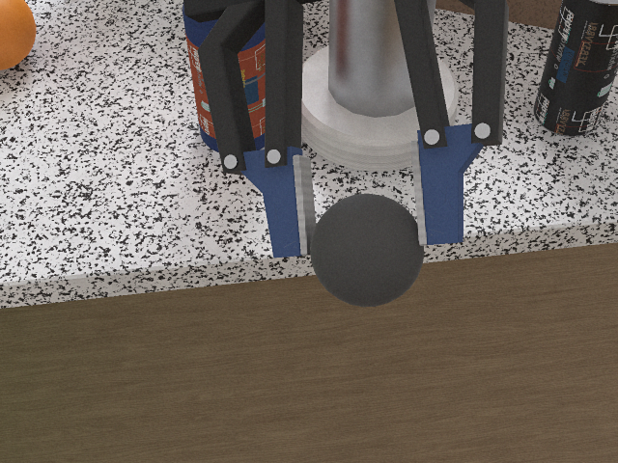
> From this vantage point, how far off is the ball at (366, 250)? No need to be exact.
I'd say 25 centimetres.
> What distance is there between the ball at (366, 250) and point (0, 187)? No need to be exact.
That's roughly 47 centimetres.
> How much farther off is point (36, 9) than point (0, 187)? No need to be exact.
Something like 14 centimetres.
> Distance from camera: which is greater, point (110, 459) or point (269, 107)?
Point (110, 459), by depth.
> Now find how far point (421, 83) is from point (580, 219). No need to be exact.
That's roughly 41 centimetres.
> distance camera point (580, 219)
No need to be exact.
I'd say 62 centimetres.
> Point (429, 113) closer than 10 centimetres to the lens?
No.
